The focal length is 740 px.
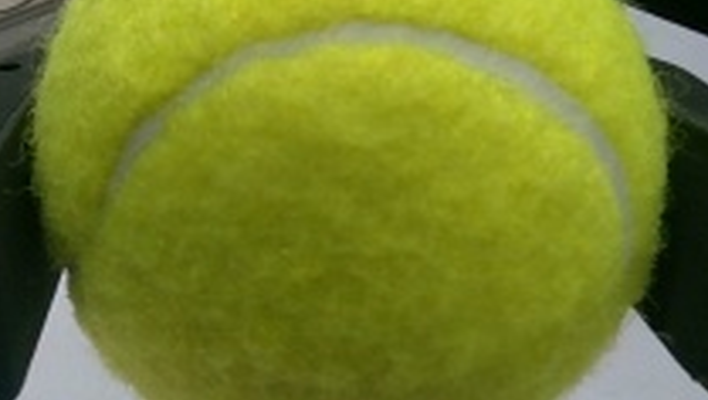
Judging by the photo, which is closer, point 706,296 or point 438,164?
point 438,164

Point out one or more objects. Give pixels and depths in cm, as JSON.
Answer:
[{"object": "ball", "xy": [350, 161], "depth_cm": 6.6}]

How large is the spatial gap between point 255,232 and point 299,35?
19 millimetres

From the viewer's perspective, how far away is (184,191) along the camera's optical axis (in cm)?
6.9

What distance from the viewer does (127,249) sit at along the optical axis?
0.07m

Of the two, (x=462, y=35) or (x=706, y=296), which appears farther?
(x=706, y=296)

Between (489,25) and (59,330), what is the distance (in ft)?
1.04

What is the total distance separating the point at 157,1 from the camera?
0.07 m

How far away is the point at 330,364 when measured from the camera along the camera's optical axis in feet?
0.24

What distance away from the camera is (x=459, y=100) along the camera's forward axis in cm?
6.6

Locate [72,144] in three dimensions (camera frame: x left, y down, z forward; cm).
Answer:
(2.9, -0.6, 7.4)

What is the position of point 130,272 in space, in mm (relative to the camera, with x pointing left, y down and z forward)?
(23, 8, 75)

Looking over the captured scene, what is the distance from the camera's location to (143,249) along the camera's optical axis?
73 mm

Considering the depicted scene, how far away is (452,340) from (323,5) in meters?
0.03

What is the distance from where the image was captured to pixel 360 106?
65 millimetres

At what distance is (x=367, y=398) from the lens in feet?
0.25
